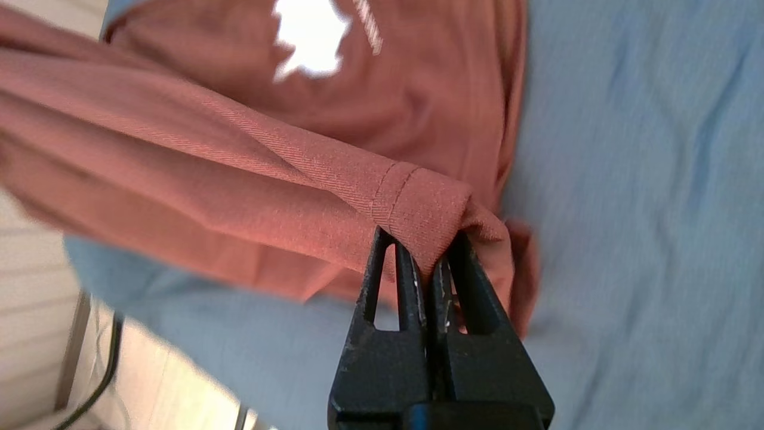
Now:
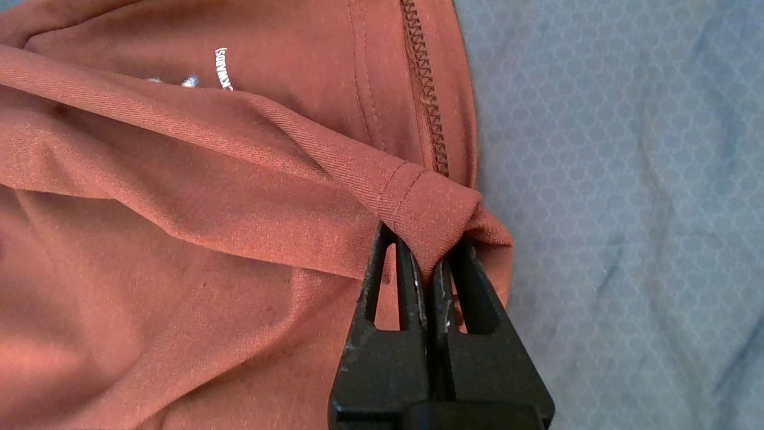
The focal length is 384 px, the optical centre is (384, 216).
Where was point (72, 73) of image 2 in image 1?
out of view
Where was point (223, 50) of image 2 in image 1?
out of view
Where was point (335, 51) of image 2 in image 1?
out of view
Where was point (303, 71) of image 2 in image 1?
out of view
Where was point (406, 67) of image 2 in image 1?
out of view
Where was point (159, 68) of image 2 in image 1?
out of view
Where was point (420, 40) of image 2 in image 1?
out of view
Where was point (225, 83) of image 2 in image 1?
out of view
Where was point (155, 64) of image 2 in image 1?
out of view
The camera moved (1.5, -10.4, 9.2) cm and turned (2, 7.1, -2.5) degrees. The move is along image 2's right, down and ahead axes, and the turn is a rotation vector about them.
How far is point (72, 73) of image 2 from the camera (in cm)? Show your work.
Match in image 1: out of view, so can't triangulate
Depth ≈ 15.8 cm
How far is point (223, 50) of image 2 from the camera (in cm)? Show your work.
Match in image 1: out of view, so can't triangulate
Depth ≈ 16.9 cm
